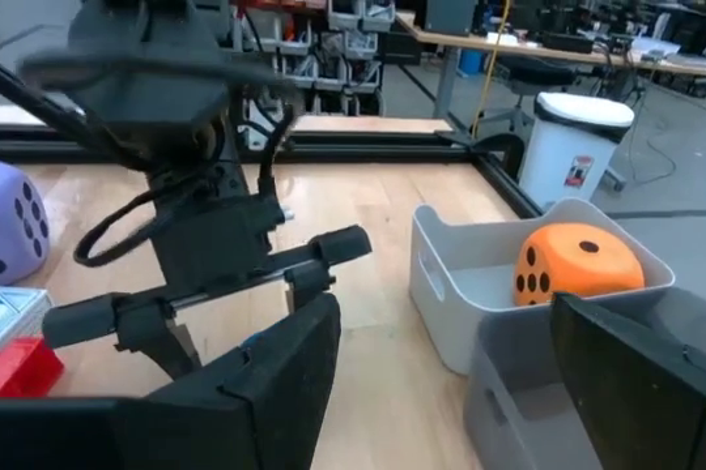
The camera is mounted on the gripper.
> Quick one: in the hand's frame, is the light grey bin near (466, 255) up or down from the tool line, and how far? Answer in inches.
For the arm to point straight at the light grey bin near (466, 255), its up/down shift in gripper coordinates is 4.3 inches down.
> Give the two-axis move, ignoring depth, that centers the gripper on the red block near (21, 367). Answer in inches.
The gripper is lined up with the red block near (21, 367) once it moves 9.5 inches to the left and 4.3 inches down.
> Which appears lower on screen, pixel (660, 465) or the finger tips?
In the image, pixel (660, 465) appears lower than the finger tips.
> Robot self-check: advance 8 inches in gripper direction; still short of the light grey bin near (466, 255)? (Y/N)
Y
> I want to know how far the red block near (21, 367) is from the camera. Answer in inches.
Looking through the camera, the red block near (21, 367) is about 10.1 inches away.
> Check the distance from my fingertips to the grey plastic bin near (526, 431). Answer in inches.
The straight-line distance between the gripper tips and the grey plastic bin near (526, 431) is 5.8 inches.
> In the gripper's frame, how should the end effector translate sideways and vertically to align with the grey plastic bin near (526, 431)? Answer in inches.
To line the gripper up with the grey plastic bin near (526, 431) in its own frame, it should move 2.1 inches to the right and 4.5 inches down.
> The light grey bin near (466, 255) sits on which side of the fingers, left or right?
Horizontally, the light grey bin near (466, 255) is offset from the gripper to the right.
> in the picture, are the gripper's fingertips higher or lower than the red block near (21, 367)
The gripper's fingertips are higher in the picture.
